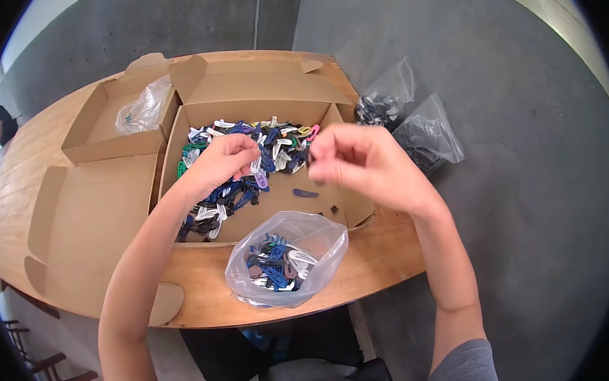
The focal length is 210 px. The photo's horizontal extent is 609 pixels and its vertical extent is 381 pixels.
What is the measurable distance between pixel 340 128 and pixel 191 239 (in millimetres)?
289

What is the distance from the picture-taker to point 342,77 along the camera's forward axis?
65.0 centimetres

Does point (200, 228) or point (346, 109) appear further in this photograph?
point (346, 109)

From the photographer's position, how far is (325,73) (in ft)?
2.080

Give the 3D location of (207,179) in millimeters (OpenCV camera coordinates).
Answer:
(-117, -13, 240)

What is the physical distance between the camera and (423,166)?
34.9 cm

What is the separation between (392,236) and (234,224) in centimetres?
29.3

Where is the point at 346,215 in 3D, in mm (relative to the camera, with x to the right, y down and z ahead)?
(79, 48, 394)

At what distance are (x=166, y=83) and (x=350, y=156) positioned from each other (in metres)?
0.439

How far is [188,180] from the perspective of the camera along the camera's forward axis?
0.228m

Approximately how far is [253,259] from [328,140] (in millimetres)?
171

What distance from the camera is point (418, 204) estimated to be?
16.9cm

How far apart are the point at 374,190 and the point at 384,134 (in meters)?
0.047

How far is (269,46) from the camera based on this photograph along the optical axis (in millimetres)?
1096

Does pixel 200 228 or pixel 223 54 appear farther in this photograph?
pixel 223 54

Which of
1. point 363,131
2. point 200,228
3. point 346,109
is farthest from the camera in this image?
point 346,109

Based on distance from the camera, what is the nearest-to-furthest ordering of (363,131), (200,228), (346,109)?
(363,131)
(200,228)
(346,109)

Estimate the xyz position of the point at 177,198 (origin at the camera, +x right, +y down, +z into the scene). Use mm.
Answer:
(-149, 9, 221)

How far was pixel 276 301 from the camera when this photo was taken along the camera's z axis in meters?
0.189

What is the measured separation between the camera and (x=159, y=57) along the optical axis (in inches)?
16.47

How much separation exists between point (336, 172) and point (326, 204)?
8.53 inches

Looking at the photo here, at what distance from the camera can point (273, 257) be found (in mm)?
261
